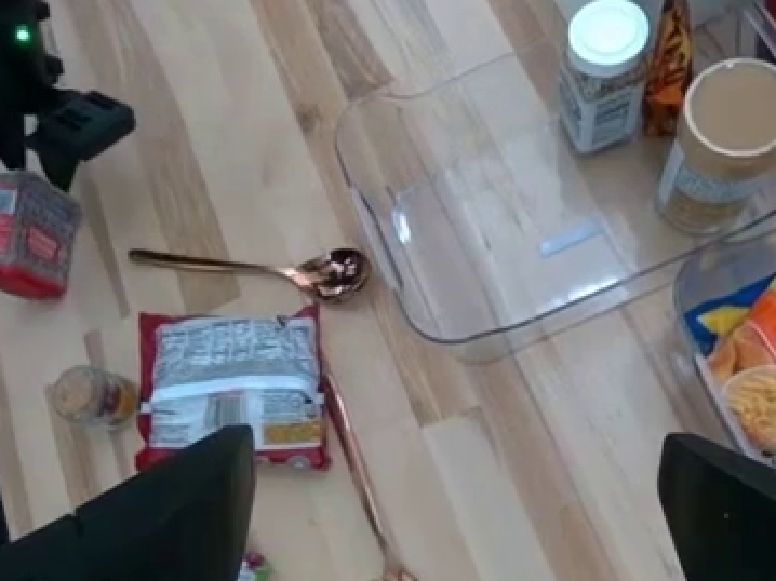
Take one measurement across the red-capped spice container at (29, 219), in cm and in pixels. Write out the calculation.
True span ≈ 9.1 cm
Edge pixels: (11, 292), (36, 176)
Apparent span = √((36 − 11)² + (292 − 176)²) = 119 px
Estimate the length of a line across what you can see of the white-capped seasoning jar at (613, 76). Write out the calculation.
True span ≈ 4.9 cm
Edge pixels: (560, 71), (642, 80)
Apparent span = √((642 − 560)² + (80 − 71)²) = 82 px
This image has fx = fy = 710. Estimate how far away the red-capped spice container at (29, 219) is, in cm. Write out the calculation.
Depth = focal length × true span ÷ apparent span = 710 × 9.1 ÷ 119 = 54.3 cm
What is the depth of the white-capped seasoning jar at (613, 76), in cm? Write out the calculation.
Depth = focal length × true span ÷ apparent span = 710 × 4.9 ÷ 82 = 42.4 cm
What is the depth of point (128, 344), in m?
0.543
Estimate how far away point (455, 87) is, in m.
0.540
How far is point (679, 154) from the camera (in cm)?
40.7
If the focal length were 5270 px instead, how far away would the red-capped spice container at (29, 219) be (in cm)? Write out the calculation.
Depth = focal length × true span ÷ apparent span = 5270 × 9.1 ÷ 119 = 403.0 cm
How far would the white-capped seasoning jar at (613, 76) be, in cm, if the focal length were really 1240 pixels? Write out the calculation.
Depth = focal length × true span ÷ apparent span = 1240 × 4.9 ÷ 82 = 74.1 cm
